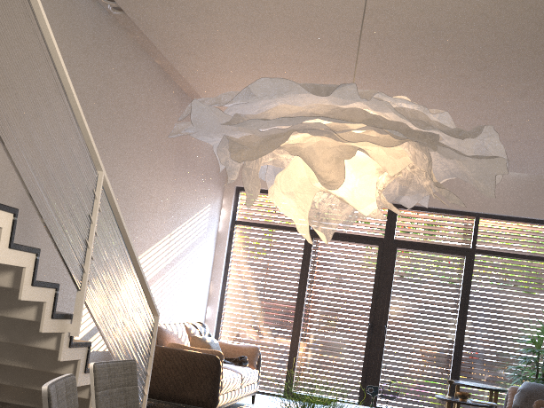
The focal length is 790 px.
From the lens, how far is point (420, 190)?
114 inches

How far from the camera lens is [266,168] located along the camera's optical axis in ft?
10.2

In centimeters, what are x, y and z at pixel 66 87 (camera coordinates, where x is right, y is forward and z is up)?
(-108, 416, 61)

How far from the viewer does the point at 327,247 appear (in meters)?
11.2

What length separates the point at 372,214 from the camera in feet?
8.42

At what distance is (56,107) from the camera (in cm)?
405

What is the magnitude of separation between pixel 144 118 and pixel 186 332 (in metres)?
2.57

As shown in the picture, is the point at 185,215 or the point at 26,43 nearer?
the point at 26,43

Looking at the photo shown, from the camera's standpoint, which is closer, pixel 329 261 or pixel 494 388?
pixel 494 388

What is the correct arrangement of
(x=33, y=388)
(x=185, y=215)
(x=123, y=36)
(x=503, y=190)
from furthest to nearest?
1. (x=503, y=190)
2. (x=185, y=215)
3. (x=123, y=36)
4. (x=33, y=388)

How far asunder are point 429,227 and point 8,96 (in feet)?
26.9

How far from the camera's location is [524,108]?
7.58 metres

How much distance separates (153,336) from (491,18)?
3.35 meters

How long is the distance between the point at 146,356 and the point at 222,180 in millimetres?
5587

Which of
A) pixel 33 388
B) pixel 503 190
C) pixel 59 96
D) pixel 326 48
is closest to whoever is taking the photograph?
pixel 59 96

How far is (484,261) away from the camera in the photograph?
10807 millimetres

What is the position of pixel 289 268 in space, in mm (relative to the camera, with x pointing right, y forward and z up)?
(253, 11248, -925)

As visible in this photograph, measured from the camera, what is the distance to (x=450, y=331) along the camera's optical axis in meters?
10.7

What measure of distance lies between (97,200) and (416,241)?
278 inches

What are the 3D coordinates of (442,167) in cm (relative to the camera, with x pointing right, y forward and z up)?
(59, 275, 13)

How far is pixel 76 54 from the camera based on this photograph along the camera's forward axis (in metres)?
6.33

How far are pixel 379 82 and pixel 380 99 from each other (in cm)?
513

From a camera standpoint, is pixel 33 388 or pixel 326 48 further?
pixel 326 48
